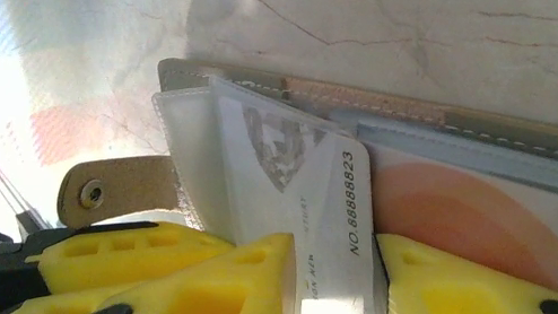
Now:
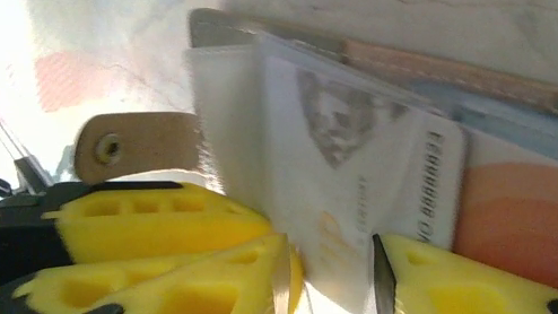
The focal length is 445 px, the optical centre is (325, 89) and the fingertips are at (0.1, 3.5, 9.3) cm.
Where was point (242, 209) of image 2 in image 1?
[213, 239]
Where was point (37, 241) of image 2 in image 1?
[19, 283]
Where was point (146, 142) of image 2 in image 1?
[127, 186]
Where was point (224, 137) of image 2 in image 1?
[193, 173]
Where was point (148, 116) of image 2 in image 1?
[128, 161]
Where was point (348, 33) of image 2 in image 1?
[287, 72]
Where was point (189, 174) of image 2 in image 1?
[168, 213]
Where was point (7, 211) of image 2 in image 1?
out of view
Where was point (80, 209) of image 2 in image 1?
[62, 251]
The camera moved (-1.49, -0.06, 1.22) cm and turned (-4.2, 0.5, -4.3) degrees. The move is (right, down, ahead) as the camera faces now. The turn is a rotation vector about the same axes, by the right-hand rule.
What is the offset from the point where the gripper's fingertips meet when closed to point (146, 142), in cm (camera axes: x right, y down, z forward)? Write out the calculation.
In image 1: (127, 186)
Lens distortion: small
Corrected for the turn = (127, 186) rotated by (4.2, -0.5, 4.3) degrees = (119, 138)
Disparity in x = 119 - 146 = -27 px
Pixels from centre = 119 - 325 = -206 px
Depth = (focal length * move right - pixels from centre * move ahead) / disparity = (445 * (-1.49) - (-206) * 1.22) / (-27) = (-663.05 - (-251.32)) / (-27) = -411.73 / (-27) = 15.2 cm
Right of the camera = (x - centre x) * depth / focal length = (146 - 325) * 15.2 / 445 = -6.1 cm
Down from the camera = (y - centre y) * depth / focal length = (142 - 89) * 15.2 / 445 = 1.8 cm
From the fingertips = (right, down, depth) - fingertips = (-6.1, 1.8, 15.2) - (0.1, 3.5, 9.3) = (-6.2, -1.7, 5.9) cm
Between the fingers? no
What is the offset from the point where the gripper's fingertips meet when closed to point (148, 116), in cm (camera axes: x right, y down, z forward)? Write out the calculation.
In image 1: (128, 161)
Lens distortion: small
Corrected for the turn = (128, 161) rotated by (4.2, -0.5, 4.3) degrees = (121, 113)
Disparity in x = 121 - 148 = -27 px
Pixels from centre = 121 - 325 = -204 px
Depth = (focal length * move right - pixels from centre * move ahead) / disparity = (445 * (-1.49) - (-204) * 1.22) / (-27) = (-663.05 - (-248.88)) / (-27) = -414.17 / (-27) = 15.3 cm
Right of the camera = (x - centre x) * depth / focal length = (148 - 325) * 15.3 / 445 = -6.1 cm
Down from the camera = (y - centre y) * depth / focal length = (116 - 89) * 15.3 / 445 = 0.9 cm
From the fingertips = (right, down, depth) - fingertips = (-6.1, 0.9, 15.3) - (0.1, 3.5, 9.3) = (-6.2, -2.6, 6.0) cm
Between the fingers? no
